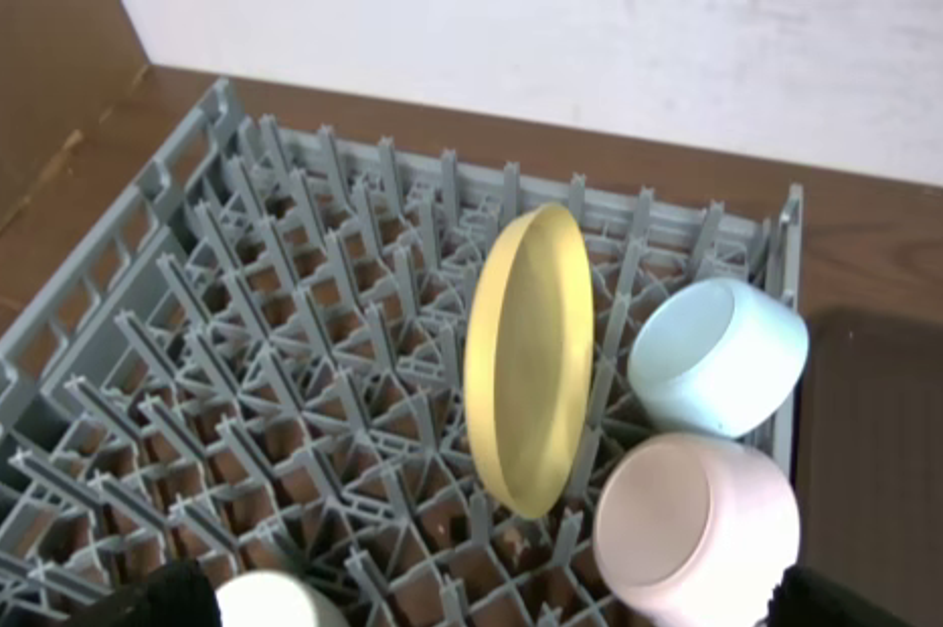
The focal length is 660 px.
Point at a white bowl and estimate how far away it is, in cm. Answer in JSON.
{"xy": [697, 508], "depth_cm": 34.0}
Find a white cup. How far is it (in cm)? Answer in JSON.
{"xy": [719, 350], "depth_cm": 38.6}
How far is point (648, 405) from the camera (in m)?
0.423
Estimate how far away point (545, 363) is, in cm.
43.6
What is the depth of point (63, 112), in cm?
64.4
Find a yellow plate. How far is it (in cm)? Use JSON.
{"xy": [531, 340], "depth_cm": 41.1}
